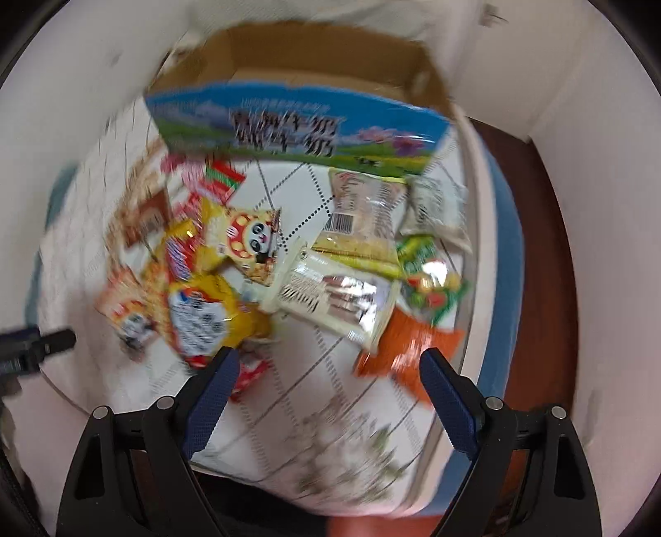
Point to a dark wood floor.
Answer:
(550, 248)

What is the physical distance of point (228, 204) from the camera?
0.26 m

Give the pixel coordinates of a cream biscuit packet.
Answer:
[335,297]

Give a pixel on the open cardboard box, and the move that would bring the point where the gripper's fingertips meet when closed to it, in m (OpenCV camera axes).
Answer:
[298, 119], offset (-0.030, -0.179, 0.066)

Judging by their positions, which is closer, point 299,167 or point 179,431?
point 179,431

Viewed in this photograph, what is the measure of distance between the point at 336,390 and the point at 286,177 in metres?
0.23

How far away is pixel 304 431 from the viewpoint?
0.23 meters

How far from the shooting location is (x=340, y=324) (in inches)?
9.74

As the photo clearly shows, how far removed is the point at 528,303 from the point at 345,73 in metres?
1.35

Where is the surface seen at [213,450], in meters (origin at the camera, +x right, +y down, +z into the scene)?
(-0.125, 0.185, 0.207)

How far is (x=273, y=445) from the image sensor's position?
0.22 m

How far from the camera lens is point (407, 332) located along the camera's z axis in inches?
9.89

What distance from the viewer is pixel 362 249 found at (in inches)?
10.22

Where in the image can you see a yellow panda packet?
[248, 239]

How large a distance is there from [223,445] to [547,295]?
1611mm

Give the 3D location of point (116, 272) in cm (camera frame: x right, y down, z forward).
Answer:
(-28.1, -0.8, 24.9)

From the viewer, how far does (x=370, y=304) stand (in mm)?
253

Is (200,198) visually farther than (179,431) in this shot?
Yes

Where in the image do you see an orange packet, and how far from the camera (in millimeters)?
(409,347), 248 millimeters

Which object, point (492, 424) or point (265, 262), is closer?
point (492, 424)

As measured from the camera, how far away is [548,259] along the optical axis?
1135mm

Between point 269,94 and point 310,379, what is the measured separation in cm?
26.3
